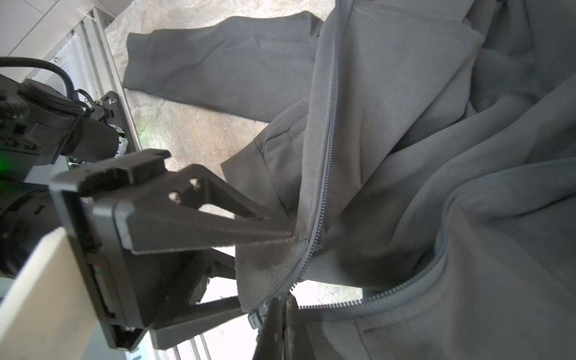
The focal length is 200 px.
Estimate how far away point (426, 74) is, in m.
0.189
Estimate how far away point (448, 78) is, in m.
0.186
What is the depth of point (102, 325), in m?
0.116
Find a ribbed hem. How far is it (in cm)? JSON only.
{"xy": [139, 40], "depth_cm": 38.5}
